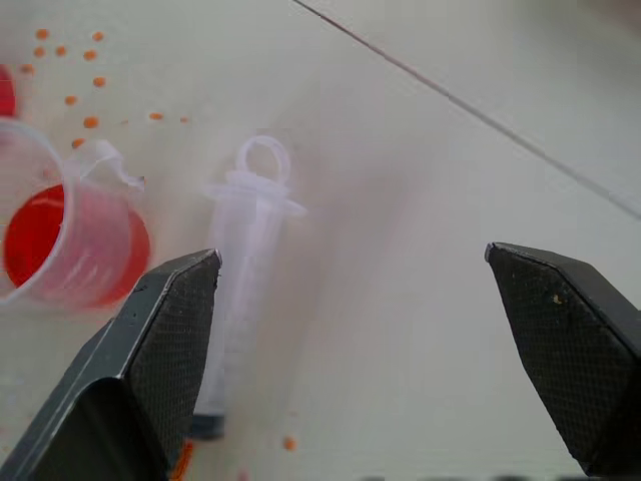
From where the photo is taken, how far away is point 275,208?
0.776 ft

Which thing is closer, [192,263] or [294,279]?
[192,263]

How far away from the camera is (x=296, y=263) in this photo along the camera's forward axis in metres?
0.228

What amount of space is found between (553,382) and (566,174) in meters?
0.229

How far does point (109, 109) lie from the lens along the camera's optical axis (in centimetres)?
25.8

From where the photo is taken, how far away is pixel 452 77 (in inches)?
10.69

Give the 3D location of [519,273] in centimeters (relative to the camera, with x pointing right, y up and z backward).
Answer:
(4.4, -0.7, -8.7)

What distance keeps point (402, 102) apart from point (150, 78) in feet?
0.555

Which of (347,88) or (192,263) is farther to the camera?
(347,88)

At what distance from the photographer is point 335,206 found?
9.48 inches

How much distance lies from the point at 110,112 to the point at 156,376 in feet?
0.802

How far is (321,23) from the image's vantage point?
27.8 cm

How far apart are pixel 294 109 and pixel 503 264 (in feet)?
0.649

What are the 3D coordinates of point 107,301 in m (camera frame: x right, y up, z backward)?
(-0.112, -0.033, -0.211)

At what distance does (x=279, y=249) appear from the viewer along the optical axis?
0.752 feet

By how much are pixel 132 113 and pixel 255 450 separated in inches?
8.55

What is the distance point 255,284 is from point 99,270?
0.258 ft

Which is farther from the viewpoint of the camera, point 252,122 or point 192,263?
point 252,122

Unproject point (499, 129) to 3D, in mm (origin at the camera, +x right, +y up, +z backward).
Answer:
(122, 74, -264)

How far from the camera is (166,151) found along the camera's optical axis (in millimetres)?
249

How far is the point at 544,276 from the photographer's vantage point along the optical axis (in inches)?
3.06
